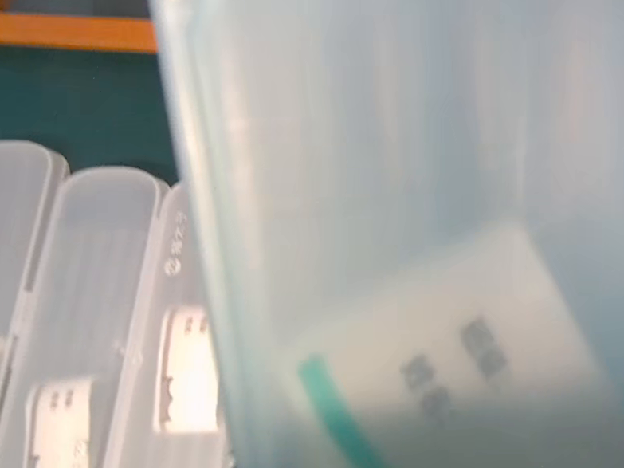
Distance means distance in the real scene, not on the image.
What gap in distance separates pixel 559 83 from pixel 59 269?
0.40 metres

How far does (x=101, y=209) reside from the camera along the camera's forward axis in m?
0.41

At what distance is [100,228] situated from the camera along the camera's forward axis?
0.41 meters

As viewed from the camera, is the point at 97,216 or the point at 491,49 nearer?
the point at 491,49

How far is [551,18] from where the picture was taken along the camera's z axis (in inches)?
2.31

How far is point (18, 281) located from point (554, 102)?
0.42 metres

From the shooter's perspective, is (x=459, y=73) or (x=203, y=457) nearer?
(x=459, y=73)

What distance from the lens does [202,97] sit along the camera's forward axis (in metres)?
0.07

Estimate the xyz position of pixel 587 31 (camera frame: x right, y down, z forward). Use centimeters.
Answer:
(3.3, -2.3, 5.8)

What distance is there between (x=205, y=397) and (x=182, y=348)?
1.25 inches

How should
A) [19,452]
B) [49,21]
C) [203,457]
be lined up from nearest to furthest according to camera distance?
1. [203,457]
2. [19,452]
3. [49,21]

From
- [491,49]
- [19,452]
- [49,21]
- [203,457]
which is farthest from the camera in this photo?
[49,21]

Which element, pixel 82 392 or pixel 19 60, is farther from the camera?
pixel 19 60

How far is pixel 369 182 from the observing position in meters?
0.07

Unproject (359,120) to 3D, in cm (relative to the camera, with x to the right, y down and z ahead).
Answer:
(0.6, -1.3, 6.7)

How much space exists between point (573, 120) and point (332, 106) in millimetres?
30

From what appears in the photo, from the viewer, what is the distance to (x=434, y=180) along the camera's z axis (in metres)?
0.07

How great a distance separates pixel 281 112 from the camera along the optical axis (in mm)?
69

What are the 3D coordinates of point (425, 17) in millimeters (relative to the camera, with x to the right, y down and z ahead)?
(14, -24, 62)

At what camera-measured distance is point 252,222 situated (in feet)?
0.24

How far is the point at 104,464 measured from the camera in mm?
383
